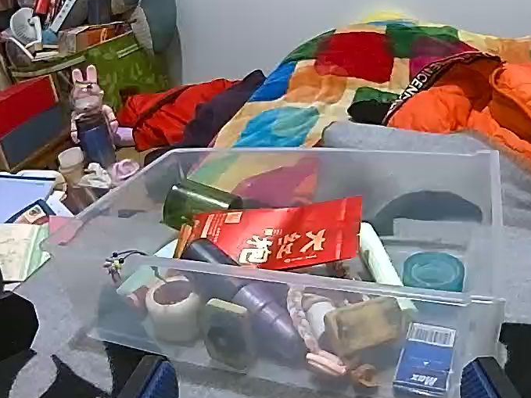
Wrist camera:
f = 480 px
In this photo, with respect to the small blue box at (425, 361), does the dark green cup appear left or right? left
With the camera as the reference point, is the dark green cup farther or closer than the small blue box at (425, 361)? farther
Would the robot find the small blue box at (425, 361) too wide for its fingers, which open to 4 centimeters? no
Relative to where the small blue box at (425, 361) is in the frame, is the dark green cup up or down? up
